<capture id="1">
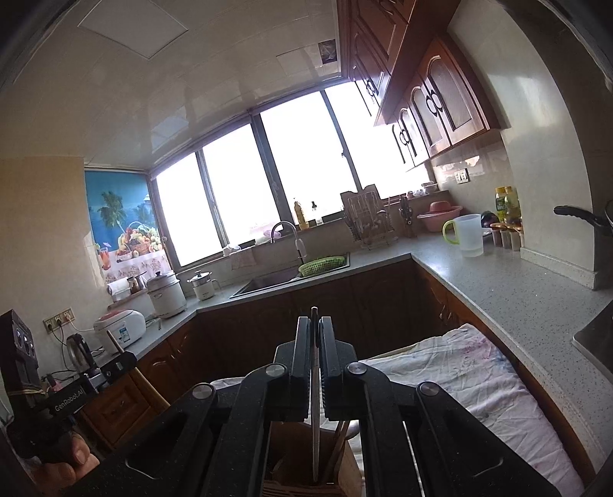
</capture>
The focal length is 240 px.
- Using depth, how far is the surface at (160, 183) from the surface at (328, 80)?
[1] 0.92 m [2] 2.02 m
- 2
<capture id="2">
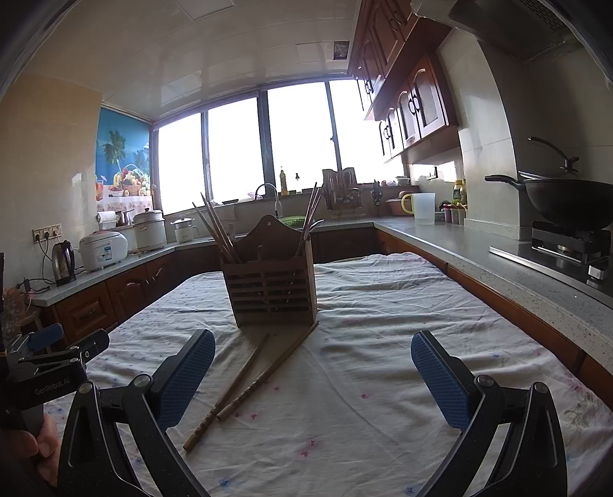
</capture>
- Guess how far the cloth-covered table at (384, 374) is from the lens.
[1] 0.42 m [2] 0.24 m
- 2
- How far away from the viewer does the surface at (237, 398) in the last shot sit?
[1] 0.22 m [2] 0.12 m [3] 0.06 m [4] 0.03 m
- 1
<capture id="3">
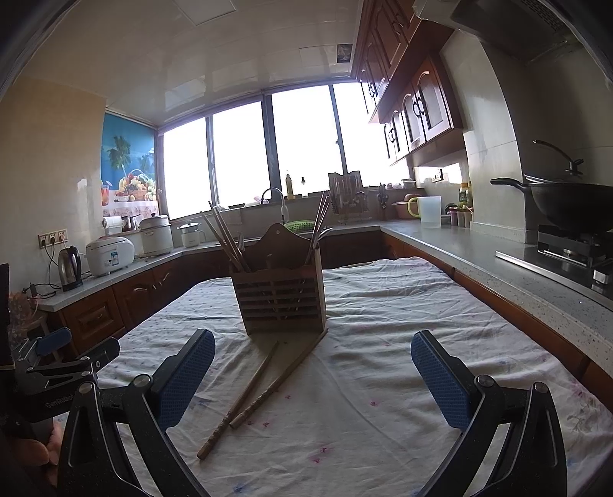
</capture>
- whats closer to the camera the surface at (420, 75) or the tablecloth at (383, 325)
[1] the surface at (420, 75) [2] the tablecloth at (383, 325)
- 2
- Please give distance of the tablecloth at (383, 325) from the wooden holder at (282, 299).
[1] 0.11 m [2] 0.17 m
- 2
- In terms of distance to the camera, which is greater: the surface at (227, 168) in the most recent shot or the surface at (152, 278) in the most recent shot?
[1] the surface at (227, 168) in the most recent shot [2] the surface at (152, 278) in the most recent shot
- 1
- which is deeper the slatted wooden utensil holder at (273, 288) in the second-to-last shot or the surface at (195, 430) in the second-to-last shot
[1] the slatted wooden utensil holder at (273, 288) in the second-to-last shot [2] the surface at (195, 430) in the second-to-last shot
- 1
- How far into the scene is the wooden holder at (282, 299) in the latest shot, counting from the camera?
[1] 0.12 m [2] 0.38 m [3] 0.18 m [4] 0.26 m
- 2
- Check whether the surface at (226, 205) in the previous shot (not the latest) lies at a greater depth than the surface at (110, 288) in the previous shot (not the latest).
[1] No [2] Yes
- 2
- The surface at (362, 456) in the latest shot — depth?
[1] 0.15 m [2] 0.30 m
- 1
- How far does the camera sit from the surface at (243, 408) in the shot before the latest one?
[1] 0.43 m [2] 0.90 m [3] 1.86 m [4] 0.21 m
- 4
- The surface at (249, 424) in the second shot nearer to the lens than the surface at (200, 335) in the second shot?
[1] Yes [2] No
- 2
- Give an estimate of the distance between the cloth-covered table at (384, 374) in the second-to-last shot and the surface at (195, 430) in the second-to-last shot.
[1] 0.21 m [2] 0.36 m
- 1
